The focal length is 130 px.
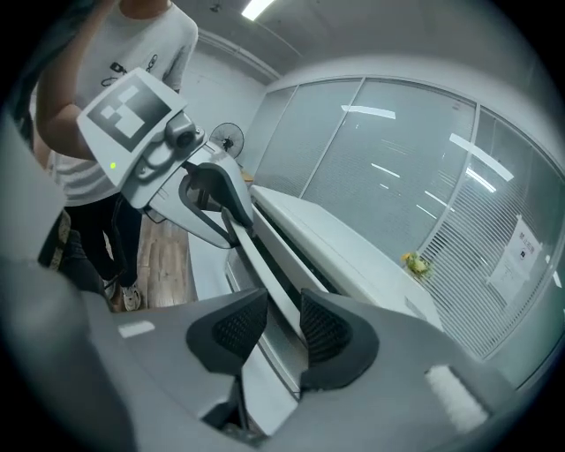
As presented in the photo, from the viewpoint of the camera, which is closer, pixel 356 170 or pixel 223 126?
pixel 356 170

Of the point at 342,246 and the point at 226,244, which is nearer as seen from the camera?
the point at 226,244

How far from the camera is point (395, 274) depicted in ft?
0.65

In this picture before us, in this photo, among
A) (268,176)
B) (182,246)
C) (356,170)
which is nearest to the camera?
(356,170)

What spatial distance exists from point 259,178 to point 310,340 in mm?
2087

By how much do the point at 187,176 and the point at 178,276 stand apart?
123.7 centimetres

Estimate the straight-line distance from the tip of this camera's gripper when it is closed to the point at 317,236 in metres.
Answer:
0.10

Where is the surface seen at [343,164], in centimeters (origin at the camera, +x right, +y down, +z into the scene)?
(51.3, -51.6, 104.3)

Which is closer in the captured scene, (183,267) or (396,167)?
(396,167)

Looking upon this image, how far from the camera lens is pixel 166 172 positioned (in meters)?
0.10

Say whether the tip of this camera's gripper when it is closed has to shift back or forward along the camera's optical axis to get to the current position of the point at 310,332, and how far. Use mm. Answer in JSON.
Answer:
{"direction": "back", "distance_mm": 27}

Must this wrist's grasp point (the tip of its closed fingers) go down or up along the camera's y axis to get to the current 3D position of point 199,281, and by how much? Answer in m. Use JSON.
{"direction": "down", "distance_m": 0.097}

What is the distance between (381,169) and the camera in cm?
82.0

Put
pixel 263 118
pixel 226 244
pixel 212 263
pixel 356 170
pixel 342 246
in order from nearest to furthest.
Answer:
1. pixel 226 244
2. pixel 342 246
3. pixel 212 263
4. pixel 356 170
5. pixel 263 118

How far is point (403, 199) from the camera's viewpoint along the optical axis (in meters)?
0.71

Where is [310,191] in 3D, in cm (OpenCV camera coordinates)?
(25.6, -32.9, 128.7)

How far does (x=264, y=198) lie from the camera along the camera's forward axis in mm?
236

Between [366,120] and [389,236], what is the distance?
3.235 ft

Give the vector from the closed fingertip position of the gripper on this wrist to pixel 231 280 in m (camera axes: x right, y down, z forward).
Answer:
(-0.132, 0.094, 0.218)

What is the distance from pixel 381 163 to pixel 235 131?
2.67 meters

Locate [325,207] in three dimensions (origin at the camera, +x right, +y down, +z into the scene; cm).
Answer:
(36.6, -14.7, 116.2)

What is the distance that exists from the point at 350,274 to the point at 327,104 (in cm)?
176.5

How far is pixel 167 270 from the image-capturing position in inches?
35.40

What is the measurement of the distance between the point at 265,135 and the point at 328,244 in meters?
2.37

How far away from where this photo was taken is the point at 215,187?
0.513 ft

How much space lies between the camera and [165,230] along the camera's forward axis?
48.22 inches

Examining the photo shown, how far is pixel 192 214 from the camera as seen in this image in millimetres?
118
